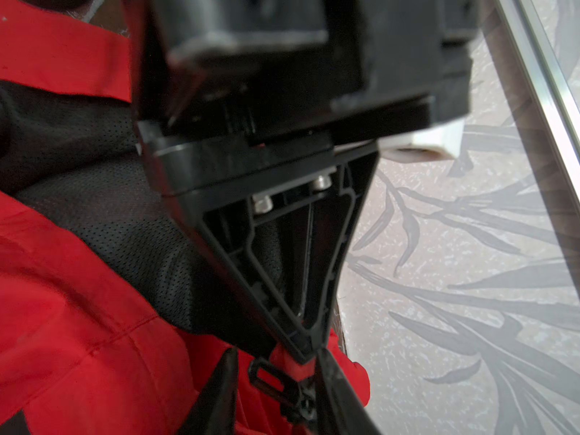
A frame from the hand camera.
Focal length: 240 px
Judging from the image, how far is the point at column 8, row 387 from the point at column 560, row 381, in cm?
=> Approx. 57.7 cm
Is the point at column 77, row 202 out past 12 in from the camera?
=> No
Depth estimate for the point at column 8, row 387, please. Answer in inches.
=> Approx. 2.9 in
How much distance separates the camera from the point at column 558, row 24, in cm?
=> Approx. 39.0 cm
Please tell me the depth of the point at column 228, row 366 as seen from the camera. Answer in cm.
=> Approx. 7.9 cm
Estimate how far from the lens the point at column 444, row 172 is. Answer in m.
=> Approx. 0.466 m
